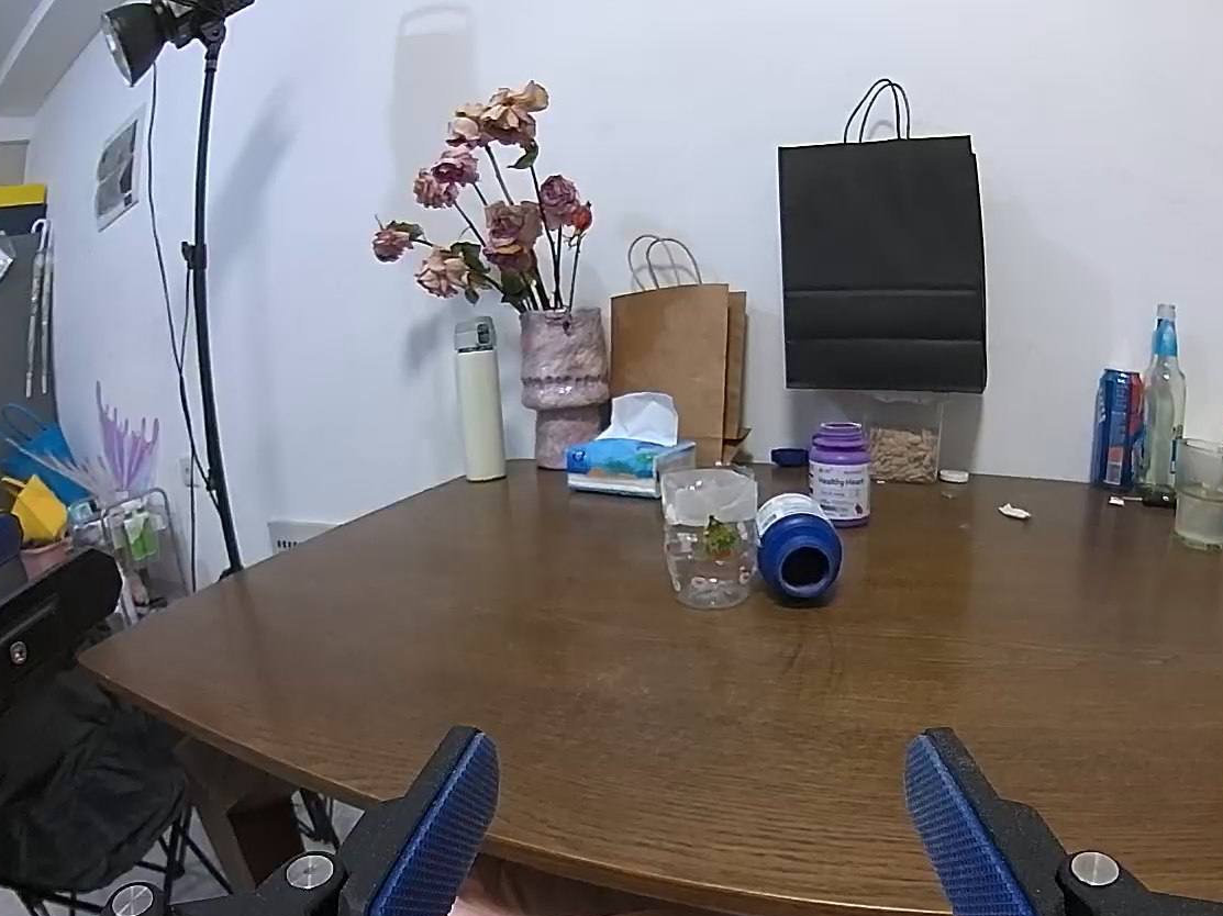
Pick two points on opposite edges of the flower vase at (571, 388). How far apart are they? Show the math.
True size ≈ 13.0 cm
Edge pixels: (521, 391), (609, 387)
Size in the image = √((609 − 521)² + (391 − 387)²) = 88 px
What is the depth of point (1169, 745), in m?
0.29
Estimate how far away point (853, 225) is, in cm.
74.1
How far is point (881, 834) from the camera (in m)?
0.26
